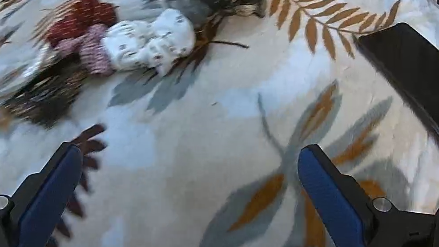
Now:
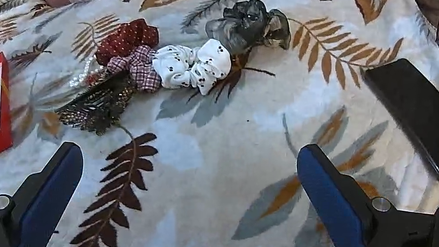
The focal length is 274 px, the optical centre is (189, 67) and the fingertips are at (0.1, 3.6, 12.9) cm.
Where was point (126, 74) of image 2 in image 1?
[77, 58]
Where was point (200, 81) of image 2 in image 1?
[157, 58]
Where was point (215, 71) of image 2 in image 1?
[175, 46]
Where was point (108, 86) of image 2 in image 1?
[57, 72]
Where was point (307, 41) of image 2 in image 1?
[287, 8]
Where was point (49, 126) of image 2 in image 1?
[1, 121]
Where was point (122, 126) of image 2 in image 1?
[72, 117]
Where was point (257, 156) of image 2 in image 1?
[225, 150]
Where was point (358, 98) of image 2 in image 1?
[352, 71]
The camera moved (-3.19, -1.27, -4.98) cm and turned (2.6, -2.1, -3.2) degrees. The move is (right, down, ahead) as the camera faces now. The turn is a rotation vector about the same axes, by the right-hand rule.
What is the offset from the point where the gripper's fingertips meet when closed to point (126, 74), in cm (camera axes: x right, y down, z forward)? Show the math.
In image 1: (77, 58)
Lens distortion: too large to triangulate
Depth ≈ 32.6 cm
Right of the camera = (x − centre x) × depth / focal length = (126 − 189) × 32.6 / 274 = -7.5 cm
Down from the camera = (y − centre y) × depth / focal length = (74 − 67) × 32.6 / 274 = 0.8 cm
From the fingertips = (right, down, depth) − fingertips = (-7.5, 0.8, 32.6) − (0.1, 3.6, 12.9) = (-7.6, -2.8, 19.7) cm
Would the fingertips close on that exact spot? no
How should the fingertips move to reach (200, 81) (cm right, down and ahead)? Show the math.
In image 1: (157, 58)
Lens distortion: small
With the camera's turn undone = (157, 58) rotated by (-2.6, 2.1, 3.2) degrees = (167, 69)
Shift in x = 167 − 200 = -33 px
Pixels from centre = 167 − 189 = -22 px
Depth = (focal length × move right − pixels from centre × move ahead) / shift = (274 × (-3.19) − (-22) × (-4.98)) / (-33) = (-874.06 − 109.56) / (-33) = -983.62 / (-33) = 29.8 cm
Right of the camera = (x − centre x) × depth / focal length = (200 − 189) × 29.8 / 274 = 1.2 cm
Down from the camera = (y − centre y) × depth / focal length = (81 − 67) × 29.8 / 274 = 1.5 cm
From the fingertips = (right, down, depth) − fingertips = (1.2, 1.5, 29.8) − (0.1, 3.6, 12.9) = (1.1, -2.1, 16.9) cm
Would the fingertips close on that exact spot? no
